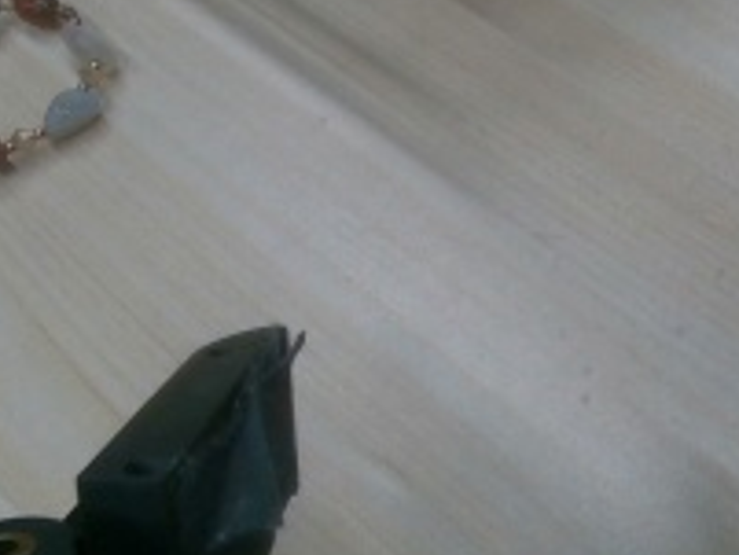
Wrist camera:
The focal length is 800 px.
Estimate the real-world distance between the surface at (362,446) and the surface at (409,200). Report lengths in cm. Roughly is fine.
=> 5
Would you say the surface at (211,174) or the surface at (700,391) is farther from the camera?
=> surface at (211,174)
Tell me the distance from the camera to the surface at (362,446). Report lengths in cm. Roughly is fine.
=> 13
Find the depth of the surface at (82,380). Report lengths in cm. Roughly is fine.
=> 14
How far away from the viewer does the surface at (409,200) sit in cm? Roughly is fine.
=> 15
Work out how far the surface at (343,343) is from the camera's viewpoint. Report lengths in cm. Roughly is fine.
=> 14
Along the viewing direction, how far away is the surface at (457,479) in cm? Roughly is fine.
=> 12
